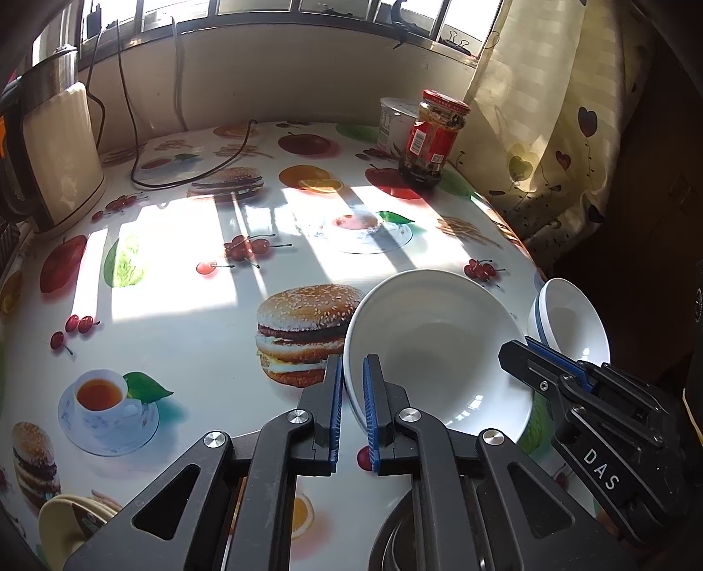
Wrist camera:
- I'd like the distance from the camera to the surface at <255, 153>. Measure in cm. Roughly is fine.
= 33
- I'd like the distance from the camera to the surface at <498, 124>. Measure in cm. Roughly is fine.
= 38
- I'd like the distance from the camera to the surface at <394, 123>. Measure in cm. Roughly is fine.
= 34
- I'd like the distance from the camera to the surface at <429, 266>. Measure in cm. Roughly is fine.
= 26
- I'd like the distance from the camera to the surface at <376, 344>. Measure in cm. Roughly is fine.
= 14
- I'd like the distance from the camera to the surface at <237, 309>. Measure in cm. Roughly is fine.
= 19
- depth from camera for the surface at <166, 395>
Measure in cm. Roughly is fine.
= 14
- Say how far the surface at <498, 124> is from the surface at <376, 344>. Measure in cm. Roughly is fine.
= 50
